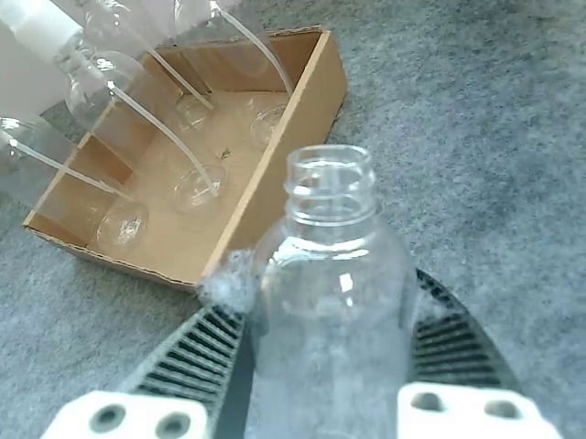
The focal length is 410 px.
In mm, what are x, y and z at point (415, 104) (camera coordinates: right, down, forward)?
(66, -62, 225)

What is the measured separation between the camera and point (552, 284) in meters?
0.153

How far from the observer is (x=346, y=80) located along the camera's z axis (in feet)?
0.810

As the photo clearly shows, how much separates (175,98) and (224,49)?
4.16 inches

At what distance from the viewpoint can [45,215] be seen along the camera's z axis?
23.6 cm

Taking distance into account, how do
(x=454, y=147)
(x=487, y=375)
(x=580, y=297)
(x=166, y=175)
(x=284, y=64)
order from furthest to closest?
(x=166, y=175) → (x=284, y=64) → (x=454, y=147) → (x=580, y=297) → (x=487, y=375)

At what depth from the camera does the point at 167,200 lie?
26.7 centimetres

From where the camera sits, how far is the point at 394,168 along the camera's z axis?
0.209 meters

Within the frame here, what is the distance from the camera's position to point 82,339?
23.7 cm

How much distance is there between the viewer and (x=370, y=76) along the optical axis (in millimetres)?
251

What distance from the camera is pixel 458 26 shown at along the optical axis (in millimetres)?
242

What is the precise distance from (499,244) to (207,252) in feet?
0.477

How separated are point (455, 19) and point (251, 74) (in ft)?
0.416

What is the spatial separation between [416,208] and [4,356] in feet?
0.857

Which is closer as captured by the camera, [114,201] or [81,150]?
[81,150]

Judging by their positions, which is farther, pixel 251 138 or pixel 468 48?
pixel 251 138

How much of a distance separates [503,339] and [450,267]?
3.3cm

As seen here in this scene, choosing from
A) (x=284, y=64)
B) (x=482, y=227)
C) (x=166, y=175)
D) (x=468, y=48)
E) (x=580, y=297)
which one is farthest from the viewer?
(x=166, y=175)

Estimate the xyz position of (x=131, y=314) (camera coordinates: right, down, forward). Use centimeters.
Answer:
(-9.0, 5.4, 23.2)

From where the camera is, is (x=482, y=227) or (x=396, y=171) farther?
(x=396, y=171)

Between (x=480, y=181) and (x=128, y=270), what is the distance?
0.177 m

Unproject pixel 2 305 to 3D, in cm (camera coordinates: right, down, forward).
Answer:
(-19.9, 6.0, 28.4)

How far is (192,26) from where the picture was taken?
19.2cm
